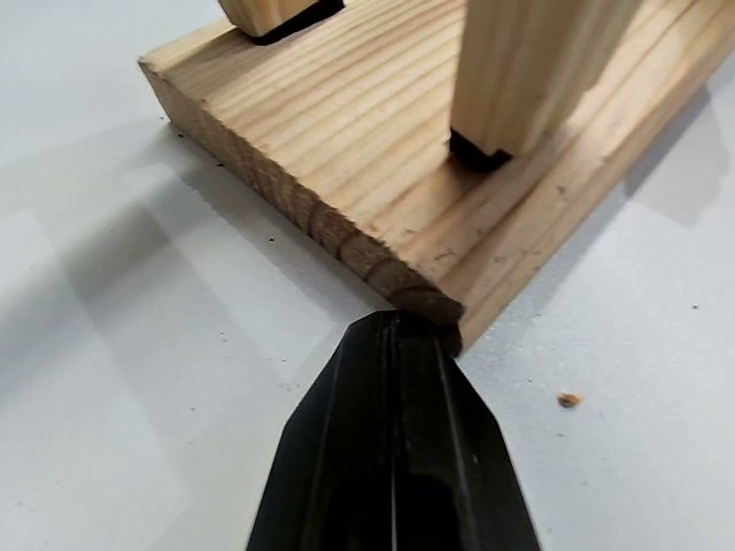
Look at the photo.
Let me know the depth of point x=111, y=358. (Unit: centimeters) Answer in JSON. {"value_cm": 9.9}
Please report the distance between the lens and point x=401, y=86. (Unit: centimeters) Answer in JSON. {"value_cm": 10.9}
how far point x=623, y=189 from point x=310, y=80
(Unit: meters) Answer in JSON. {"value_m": 0.112}
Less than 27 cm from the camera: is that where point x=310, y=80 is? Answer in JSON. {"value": true}
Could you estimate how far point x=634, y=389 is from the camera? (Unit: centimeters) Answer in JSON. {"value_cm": 8.9}
